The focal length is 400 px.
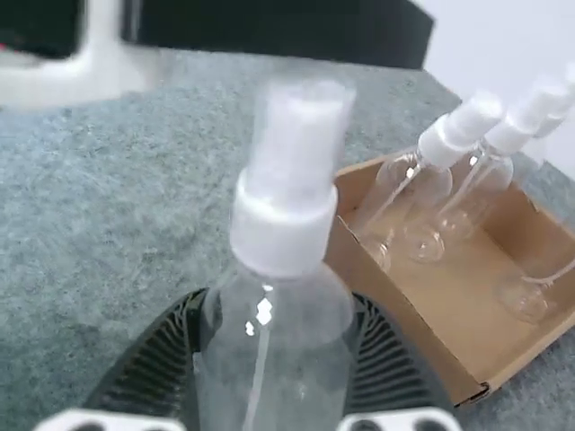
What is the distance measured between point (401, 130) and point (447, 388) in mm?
264

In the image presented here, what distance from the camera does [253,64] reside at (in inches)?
16.61

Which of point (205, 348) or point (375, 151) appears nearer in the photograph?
point (205, 348)

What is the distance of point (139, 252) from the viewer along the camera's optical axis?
25.7cm

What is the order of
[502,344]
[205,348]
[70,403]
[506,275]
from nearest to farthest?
[205,348], [70,403], [502,344], [506,275]

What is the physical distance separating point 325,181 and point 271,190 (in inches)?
0.47

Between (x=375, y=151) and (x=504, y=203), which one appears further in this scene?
(x=375, y=151)

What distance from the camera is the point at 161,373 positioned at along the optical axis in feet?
0.288

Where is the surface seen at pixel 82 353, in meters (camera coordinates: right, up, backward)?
(-0.113, -0.072, -0.214)

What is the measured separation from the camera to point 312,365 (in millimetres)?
101

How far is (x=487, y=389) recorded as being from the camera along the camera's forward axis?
0.643 feet

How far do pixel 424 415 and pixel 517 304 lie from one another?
264 mm

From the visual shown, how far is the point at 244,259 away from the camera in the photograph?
0.317ft

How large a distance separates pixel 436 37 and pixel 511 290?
0.314m

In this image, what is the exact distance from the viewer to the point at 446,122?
197mm

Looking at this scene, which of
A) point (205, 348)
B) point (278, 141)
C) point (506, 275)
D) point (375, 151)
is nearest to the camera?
point (278, 141)

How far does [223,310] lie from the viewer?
104 mm

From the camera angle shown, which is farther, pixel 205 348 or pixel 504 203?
pixel 504 203

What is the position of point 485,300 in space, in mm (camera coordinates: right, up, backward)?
(138, -61, -297)

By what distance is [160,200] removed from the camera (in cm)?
28.6

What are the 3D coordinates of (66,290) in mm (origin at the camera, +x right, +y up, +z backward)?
(-132, -42, -232)

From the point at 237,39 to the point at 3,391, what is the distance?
215 mm

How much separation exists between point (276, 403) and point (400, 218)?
242mm
